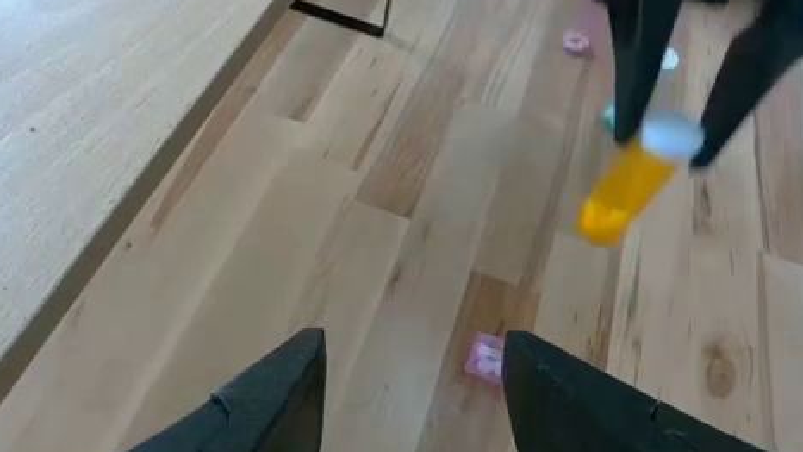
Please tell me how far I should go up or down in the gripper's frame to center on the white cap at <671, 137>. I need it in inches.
1.0 inches up
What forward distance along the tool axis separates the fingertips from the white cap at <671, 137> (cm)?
13.4 centimeters
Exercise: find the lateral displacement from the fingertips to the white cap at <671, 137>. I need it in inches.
4.4 inches to the right
